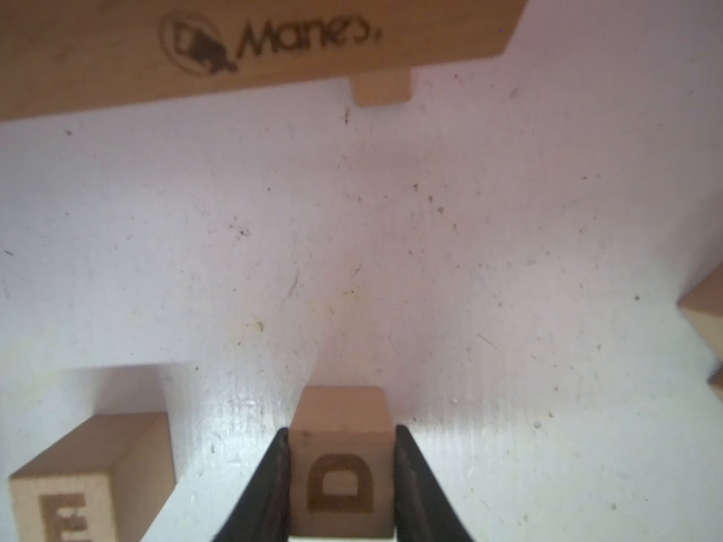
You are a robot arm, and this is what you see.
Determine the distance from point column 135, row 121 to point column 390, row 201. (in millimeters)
About 91 millimeters.
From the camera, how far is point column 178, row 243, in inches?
About 4.1 inches.
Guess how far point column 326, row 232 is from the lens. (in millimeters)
About 108 millimeters.
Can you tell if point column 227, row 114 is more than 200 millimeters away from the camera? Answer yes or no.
No.
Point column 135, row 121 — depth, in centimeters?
About 10.0 centimeters.
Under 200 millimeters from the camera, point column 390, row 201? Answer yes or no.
Yes.
